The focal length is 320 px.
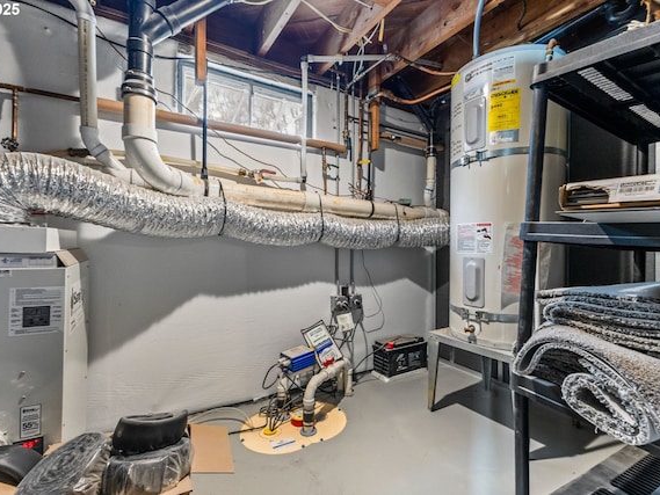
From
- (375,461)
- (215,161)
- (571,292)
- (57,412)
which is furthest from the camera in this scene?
(215,161)

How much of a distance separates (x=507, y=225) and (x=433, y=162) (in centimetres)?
129

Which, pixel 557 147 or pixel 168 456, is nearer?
pixel 168 456

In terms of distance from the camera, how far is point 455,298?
202 centimetres

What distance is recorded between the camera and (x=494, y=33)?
2119 millimetres

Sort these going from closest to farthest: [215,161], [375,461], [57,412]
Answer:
[57,412], [375,461], [215,161]

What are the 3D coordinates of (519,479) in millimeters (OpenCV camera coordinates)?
(504, 617, 839)

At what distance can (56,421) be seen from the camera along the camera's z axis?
1365mm

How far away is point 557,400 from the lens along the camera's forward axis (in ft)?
2.40

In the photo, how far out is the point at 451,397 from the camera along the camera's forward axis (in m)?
2.31

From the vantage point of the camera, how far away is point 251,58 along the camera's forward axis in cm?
225

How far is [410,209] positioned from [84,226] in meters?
2.19

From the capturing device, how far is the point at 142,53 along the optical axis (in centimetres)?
158

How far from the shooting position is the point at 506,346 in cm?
175

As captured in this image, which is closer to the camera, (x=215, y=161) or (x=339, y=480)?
(x=339, y=480)

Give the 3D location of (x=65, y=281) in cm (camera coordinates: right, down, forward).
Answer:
(-109, 14, 135)

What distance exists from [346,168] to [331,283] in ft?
3.16

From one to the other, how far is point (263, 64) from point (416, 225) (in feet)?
5.42

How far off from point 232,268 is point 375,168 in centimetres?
149

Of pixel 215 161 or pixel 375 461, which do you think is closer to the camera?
pixel 375 461

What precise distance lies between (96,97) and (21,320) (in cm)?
115

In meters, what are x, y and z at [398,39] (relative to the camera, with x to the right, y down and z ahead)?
(0.51, -1.55, 2.37)

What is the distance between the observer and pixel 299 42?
2.45 metres
